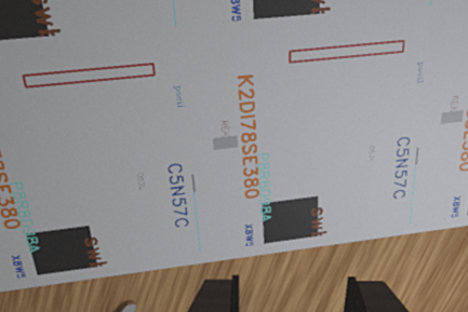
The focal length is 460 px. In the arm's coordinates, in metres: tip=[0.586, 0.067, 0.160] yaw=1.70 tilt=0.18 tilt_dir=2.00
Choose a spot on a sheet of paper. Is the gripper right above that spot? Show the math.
Sheet of paper: at (217, 64)
Spot straight below the gripper: (214, 103)
Offset right in the picture ≈ 0.003 m
Offset up in the picture ≈ 0.020 m
Picture right, in the arm's axes = (cos(yaw), sin(yaw)) = (cos(1.70), sin(1.70)) = (-0.129, 0.992)
Picture up, in the arm's axes = (-sin(yaw), cos(yaw)) = (-0.992, -0.129)
Move = offset right × picture right + offset up × picture up = 0.003 × (-0.129, 0.992) + 0.020 × (-0.992, -0.129) = (-0.020, 0.000) m
Target = tip + move = (0.586, 0.067) + (-0.020, 0.000) = (0.566, 0.067) m
Length of the move = √((-0.020)² + 0.000²) = 0.02000 m
Lined up (within 0.02 m)? 0.02000 ≥ 0.02, so no
